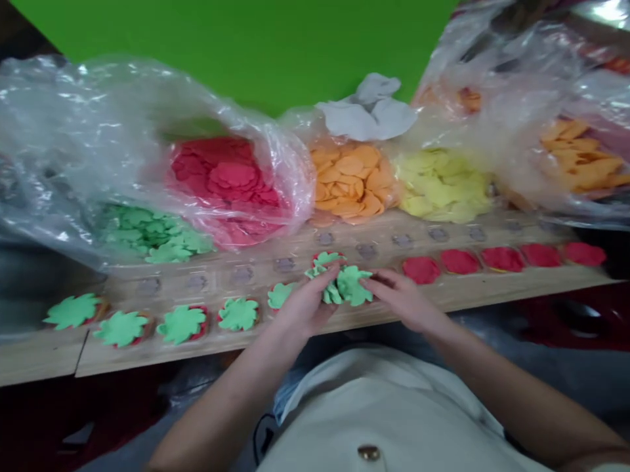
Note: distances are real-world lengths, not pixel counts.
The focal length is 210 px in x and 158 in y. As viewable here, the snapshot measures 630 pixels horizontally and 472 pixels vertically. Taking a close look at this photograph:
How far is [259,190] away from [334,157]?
191 mm

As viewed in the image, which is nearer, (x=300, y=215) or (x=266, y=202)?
(x=300, y=215)

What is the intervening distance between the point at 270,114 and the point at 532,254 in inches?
23.73

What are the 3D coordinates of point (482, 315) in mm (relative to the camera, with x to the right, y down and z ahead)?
(839, 529, 1008)

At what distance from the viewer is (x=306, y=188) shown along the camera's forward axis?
36.3cm

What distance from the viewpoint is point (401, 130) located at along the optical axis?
1.292 feet

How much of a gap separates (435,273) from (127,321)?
53.8 cm

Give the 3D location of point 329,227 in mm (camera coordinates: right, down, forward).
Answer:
(32, -25, 469)

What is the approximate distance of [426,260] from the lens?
38.5 centimetres

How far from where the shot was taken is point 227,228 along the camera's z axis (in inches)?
14.52

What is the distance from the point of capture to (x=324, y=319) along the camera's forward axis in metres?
0.27

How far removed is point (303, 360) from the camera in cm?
45.9

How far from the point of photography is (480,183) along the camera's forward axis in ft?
1.44

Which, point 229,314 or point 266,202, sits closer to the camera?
point 229,314

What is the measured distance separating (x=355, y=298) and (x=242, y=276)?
226 millimetres

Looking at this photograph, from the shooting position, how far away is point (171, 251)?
0.41 m

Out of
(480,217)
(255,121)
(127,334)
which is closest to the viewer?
(255,121)

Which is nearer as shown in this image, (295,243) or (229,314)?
(229,314)

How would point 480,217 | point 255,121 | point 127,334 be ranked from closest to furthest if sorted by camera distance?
point 255,121 < point 127,334 < point 480,217

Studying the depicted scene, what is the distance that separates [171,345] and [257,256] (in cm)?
21.9

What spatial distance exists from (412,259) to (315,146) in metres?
0.36

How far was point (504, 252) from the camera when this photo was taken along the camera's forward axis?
399 millimetres

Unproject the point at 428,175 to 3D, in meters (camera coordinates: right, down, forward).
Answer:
(0.266, -0.189, 0.473)
